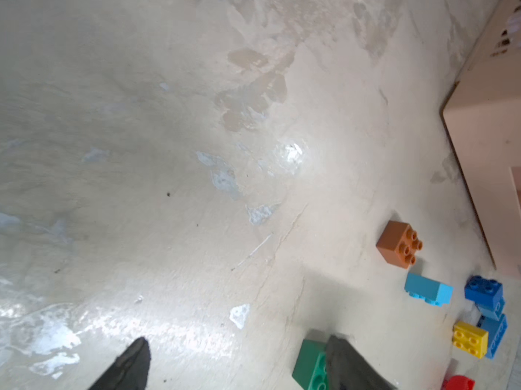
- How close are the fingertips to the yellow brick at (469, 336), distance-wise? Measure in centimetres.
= 40.8
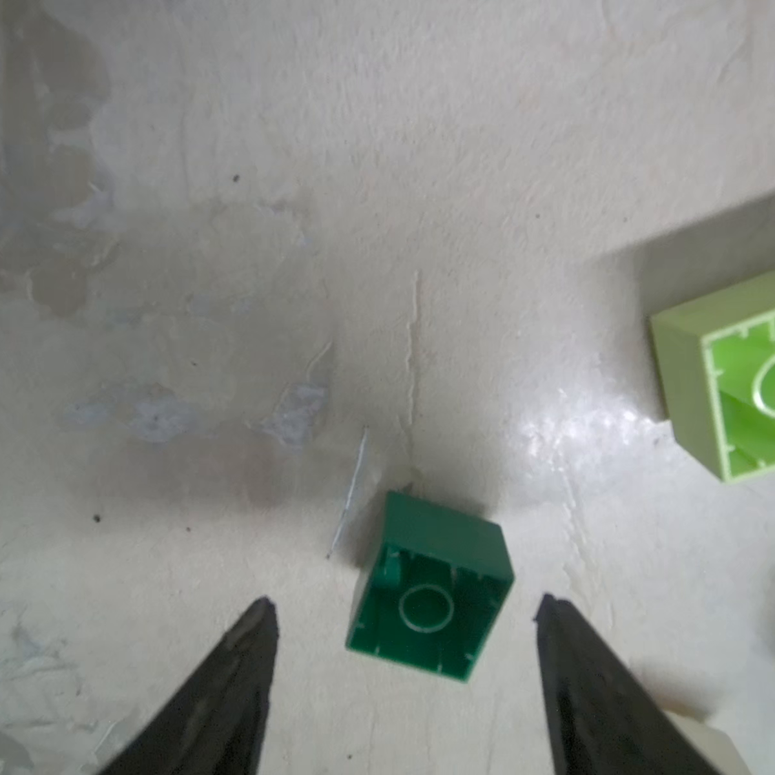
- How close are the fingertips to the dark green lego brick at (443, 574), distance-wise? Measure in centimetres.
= 1.1
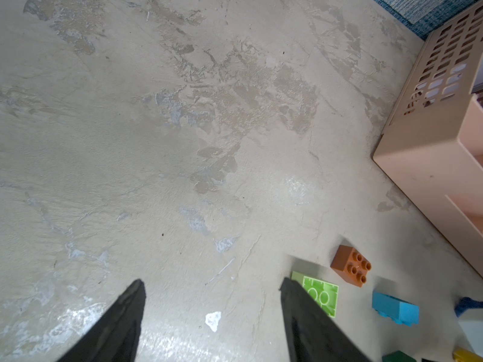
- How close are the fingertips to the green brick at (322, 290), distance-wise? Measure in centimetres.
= 17.8
